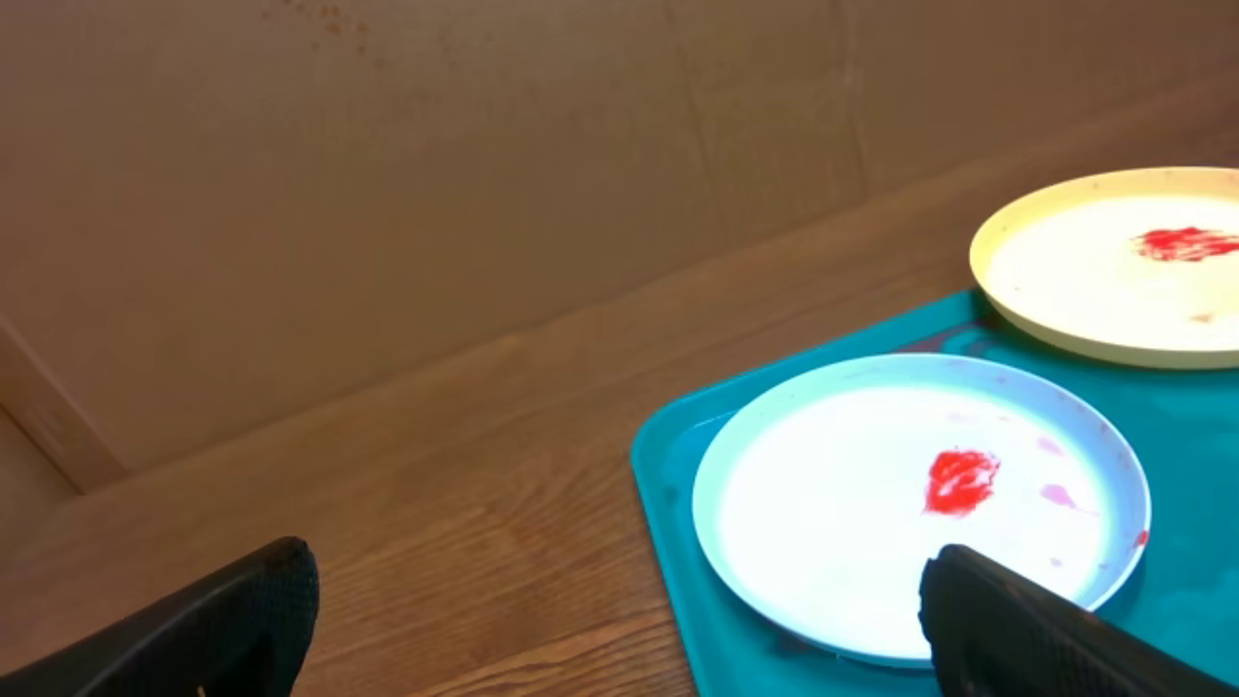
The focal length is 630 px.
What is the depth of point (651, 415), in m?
0.427
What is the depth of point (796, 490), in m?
0.321
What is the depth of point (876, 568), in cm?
26.9
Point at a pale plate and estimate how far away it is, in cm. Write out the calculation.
Pixel: (819, 533)
Opposite edges: (719, 572), (1117, 431)
Size in pixels = √((1117 − 719)² + (572 − 431)²) = 422 px
True size ≈ 18.3 cm
Depth = focal length × true size ÷ size in pixels = 630 × 18.3 ÷ 422 = 27.3 cm
